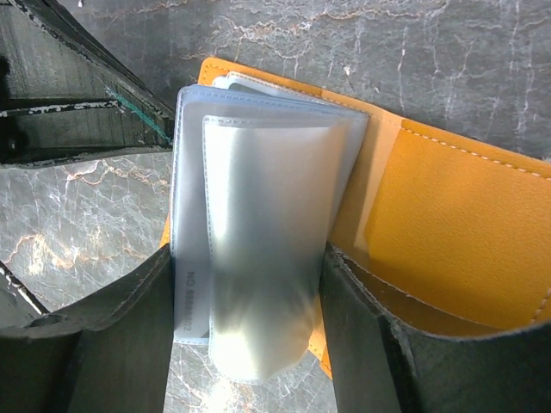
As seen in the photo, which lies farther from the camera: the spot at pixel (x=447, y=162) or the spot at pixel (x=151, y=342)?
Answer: The spot at pixel (x=447, y=162)
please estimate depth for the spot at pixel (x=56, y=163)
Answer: Approximately 0.154 m
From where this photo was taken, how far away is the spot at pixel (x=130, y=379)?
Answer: Approximately 0.081 m
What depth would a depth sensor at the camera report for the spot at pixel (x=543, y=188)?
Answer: Approximately 0.115 m
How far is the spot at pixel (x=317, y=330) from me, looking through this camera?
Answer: Approximately 0.154 m
